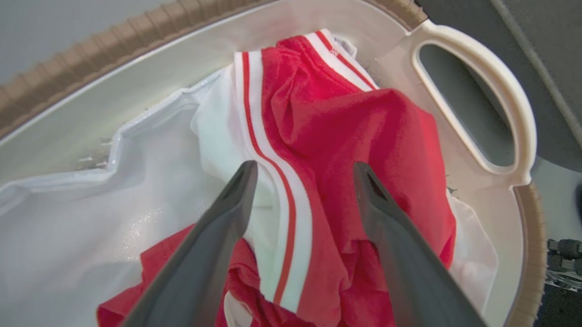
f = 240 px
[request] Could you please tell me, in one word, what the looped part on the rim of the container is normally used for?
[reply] Carrying
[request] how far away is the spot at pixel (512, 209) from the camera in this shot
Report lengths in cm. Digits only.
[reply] 15
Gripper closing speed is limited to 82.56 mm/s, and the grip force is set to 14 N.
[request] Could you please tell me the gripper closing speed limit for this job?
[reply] The gripper closing speed is limited to 82.56 mm/s.
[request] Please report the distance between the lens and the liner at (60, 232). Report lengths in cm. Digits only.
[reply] 11
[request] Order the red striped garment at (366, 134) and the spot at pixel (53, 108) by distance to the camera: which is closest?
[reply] spot at pixel (53, 108)
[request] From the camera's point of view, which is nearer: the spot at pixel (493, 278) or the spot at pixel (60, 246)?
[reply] spot at pixel (60, 246)
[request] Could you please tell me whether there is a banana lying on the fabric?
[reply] No, there isn't.
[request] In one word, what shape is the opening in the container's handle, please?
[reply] Oval
